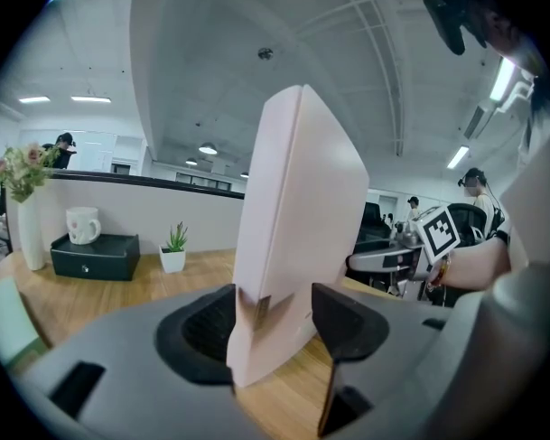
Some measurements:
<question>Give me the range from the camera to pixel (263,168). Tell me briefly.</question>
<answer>Maybe 8.3 centimetres.</answer>
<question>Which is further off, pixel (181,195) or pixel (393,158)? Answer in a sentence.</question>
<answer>That would be pixel (393,158).</answer>
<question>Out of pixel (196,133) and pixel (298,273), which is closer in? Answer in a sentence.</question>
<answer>Pixel (298,273) is closest.</answer>
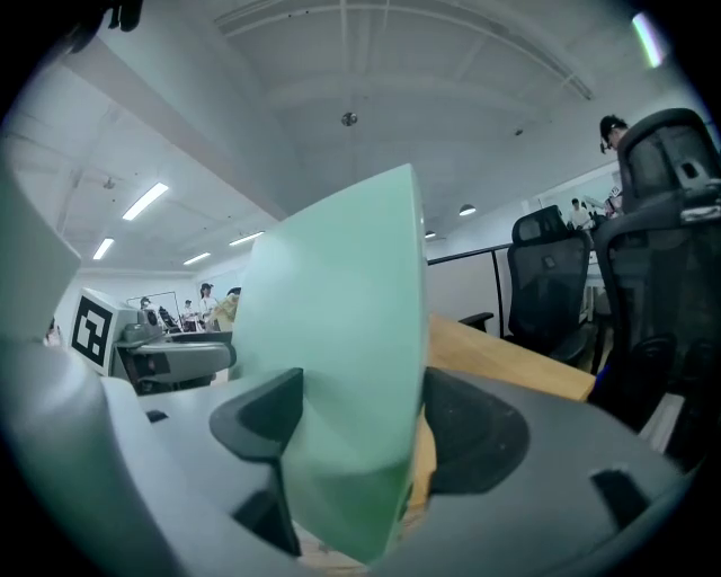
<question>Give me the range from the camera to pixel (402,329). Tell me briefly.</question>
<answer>Maybe 8.5 centimetres.</answer>
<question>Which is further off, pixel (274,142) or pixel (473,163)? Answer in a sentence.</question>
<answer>That would be pixel (473,163).</answer>
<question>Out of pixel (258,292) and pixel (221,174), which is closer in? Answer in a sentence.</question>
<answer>Pixel (258,292) is closest.</answer>
